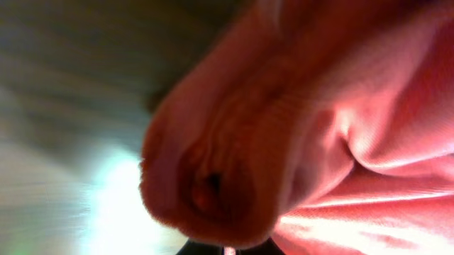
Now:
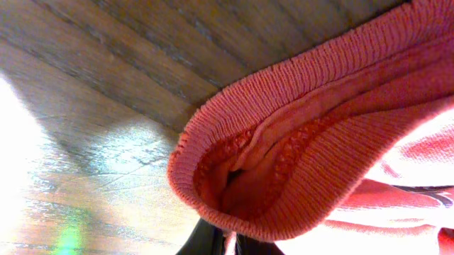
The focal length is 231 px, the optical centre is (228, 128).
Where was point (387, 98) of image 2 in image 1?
moved
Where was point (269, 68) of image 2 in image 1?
moved
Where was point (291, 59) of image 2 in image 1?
moved
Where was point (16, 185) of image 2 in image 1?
out of view
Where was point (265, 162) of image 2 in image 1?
moved
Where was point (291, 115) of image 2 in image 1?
moved
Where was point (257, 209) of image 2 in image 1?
moved
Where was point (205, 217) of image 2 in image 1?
moved
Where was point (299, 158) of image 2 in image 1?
moved
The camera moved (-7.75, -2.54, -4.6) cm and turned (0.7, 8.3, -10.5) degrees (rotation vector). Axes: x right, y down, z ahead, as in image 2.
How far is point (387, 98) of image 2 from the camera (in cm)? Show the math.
In image 1: it moved, so can't triangulate
Depth by eye ≈ 6.0 cm
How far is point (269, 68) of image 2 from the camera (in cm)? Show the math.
In image 1: it moved, so can't triangulate
Depth by eye ≈ 5.4 cm
